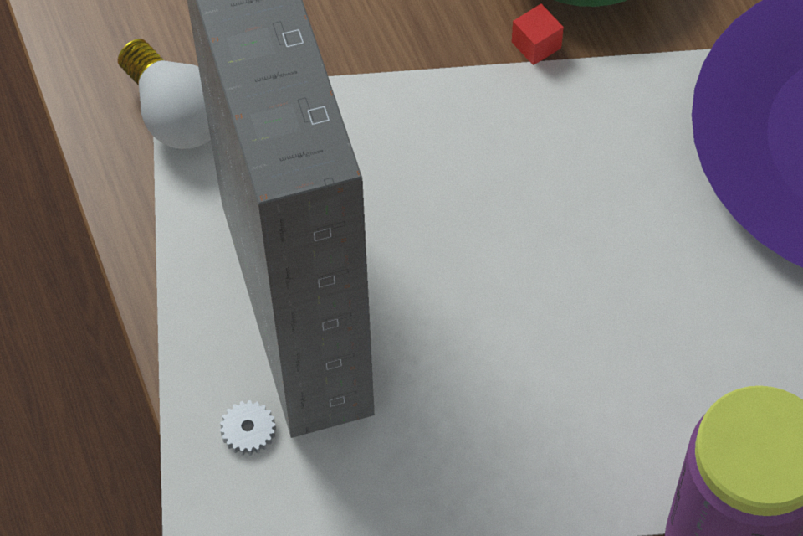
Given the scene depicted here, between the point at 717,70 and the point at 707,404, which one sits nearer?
the point at 707,404

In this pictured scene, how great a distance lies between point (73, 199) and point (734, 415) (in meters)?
1.27

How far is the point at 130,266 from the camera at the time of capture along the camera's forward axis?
134.3 centimetres

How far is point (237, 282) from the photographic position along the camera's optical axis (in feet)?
4.38

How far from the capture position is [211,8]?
3.561ft

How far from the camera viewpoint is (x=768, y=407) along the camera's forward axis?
1121 millimetres

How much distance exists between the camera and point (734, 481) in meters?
1.10

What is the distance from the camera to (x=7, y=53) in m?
2.34

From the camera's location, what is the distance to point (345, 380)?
4.032 feet

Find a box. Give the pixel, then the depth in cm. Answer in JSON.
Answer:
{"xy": [289, 203], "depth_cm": 103.4}

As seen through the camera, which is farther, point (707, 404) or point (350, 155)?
point (707, 404)

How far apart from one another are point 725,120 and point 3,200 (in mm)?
1097

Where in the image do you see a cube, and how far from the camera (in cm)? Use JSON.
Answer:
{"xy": [537, 34], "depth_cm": 140.0}

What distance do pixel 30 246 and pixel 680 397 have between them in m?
1.10

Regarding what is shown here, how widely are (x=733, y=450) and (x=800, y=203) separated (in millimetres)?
298

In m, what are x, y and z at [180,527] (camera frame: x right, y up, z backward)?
(-0.138, -0.162, -1.249)

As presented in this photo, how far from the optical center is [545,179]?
1371mm

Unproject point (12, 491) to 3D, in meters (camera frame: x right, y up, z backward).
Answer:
(-0.404, -0.231, -2.073)

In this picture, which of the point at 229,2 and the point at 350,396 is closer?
the point at 229,2
